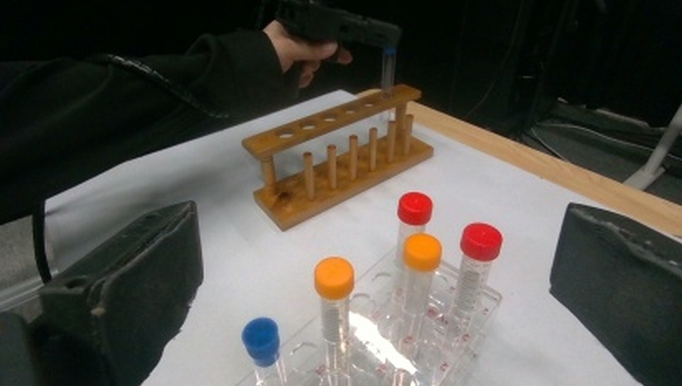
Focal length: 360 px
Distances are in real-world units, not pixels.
Going straight from the point at x=454, y=111 to the point at x=489, y=188 covers 131.0 centimeters.
The camera is separated from the point at x=472, y=88 by 156.5 centimeters.
The point at x=454, y=111 sits 165.3 centimeters from the camera.
The distance of the point at x=475, y=305 from the point at x=313, y=365 is about 10.5 centimeters.
The point at x=489, y=188 has a depth from the camera of 44.1 centimeters.
The estimated distance from the point at x=509, y=19 to the point at x=171, y=352 is 155.1 centimeters.
